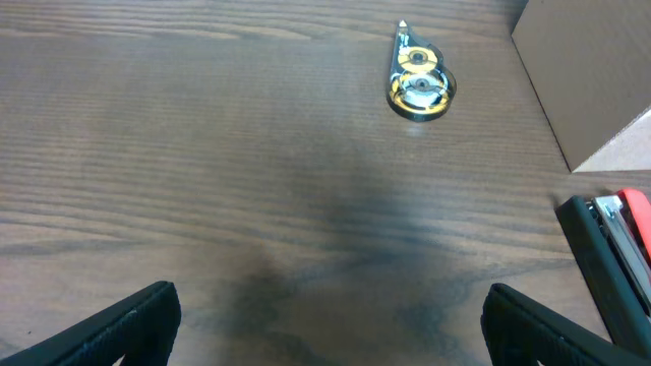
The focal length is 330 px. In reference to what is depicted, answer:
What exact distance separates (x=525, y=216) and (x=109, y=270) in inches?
9.49

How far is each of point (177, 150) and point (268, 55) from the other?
10.7 centimetres

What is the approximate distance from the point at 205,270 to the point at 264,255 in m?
0.033

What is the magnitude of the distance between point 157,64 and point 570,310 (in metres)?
0.322

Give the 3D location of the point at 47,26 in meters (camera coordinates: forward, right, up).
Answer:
(0.291, -0.250, 0.139)

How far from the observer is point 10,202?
0.673 feet

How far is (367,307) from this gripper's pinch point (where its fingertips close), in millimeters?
85

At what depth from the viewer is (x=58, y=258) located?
7.36 inches

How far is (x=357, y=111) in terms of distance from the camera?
0.236 meters

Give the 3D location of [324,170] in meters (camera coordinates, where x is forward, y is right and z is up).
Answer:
(0.212, -0.002, 0.008)

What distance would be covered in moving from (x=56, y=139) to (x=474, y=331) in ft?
0.955

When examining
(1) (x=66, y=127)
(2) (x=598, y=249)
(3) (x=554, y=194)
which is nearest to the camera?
(2) (x=598, y=249)

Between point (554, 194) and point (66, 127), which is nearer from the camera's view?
point (554, 194)

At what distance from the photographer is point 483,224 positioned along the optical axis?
0.192 m

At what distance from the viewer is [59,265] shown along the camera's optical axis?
0.185m

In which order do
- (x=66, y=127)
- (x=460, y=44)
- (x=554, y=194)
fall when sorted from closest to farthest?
(x=554, y=194), (x=66, y=127), (x=460, y=44)

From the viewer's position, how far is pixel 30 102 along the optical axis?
0.246 m

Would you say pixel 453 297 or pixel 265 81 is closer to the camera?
pixel 453 297

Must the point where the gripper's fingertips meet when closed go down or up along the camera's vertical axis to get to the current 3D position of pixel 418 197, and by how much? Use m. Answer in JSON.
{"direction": "up", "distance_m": 0.025}

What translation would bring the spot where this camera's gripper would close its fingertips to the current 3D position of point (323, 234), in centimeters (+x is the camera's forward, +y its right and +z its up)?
(9.6, -0.2, 0.4)

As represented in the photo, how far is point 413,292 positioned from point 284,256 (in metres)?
0.072

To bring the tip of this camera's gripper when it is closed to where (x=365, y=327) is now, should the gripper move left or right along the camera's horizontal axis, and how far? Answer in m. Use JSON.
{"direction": "right", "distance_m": 0.020}

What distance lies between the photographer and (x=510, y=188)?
0.666 ft

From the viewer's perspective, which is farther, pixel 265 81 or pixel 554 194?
pixel 265 81

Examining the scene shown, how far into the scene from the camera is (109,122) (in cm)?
23.5

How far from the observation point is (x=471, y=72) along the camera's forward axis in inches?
9.93

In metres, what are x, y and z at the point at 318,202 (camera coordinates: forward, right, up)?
(0.201, -0.006, -0.012)
